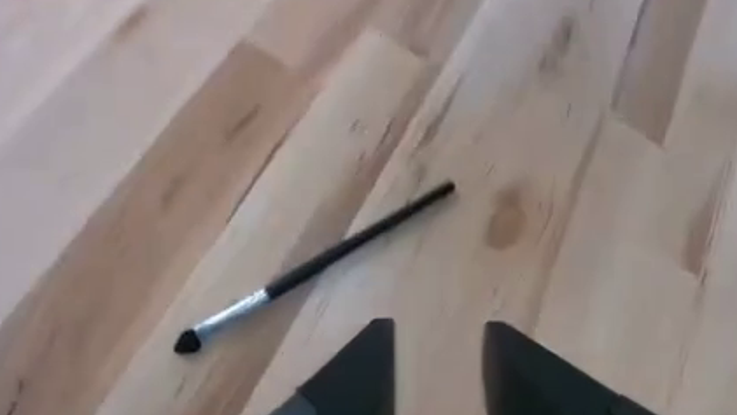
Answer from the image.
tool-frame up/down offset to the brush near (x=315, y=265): Down 3.2 centimetres.
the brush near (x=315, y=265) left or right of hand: Left.
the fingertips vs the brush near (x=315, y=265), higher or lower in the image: Lower.
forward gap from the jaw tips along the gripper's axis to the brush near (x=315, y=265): 12.6 centimetres.
